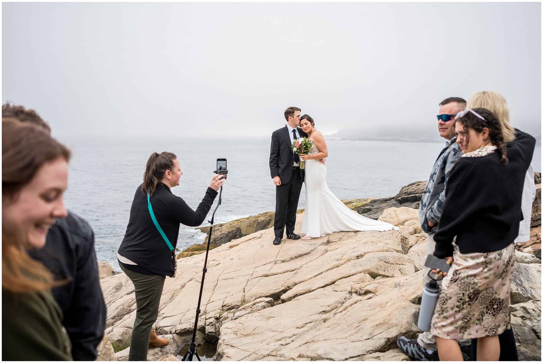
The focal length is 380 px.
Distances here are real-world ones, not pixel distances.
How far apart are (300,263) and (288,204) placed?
4.91 feet

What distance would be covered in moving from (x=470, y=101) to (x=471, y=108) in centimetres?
13

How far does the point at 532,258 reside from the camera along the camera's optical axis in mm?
5617

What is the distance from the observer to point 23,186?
137 cm

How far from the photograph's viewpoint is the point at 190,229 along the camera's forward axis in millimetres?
24266

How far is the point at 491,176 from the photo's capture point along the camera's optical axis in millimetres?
2699

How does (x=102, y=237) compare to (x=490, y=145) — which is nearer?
(x=490, y=145)

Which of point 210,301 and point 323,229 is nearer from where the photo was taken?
point 210,301

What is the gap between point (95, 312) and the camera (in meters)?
1.79

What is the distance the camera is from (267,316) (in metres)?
5.20

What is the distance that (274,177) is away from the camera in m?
7.72

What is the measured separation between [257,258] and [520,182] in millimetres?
5279

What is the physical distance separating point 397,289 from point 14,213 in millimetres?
4604

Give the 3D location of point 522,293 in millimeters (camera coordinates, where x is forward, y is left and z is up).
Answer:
(4324, -2828, -1268)

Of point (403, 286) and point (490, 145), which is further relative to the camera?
point (403, 286)

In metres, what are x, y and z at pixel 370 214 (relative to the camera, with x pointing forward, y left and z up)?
(14.16, -3.65, -1.24)

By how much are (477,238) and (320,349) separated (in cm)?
197

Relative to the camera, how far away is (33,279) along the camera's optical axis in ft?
4.57

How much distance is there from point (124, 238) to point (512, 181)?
3.78 m

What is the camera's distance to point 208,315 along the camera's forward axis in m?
5.73

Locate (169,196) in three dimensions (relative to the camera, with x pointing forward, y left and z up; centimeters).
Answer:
(398, 106, -16)

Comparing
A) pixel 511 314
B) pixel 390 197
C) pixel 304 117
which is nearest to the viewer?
pixel 511 314

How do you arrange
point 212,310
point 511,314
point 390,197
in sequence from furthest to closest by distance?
point 390,197, point 212,310, point 511,314
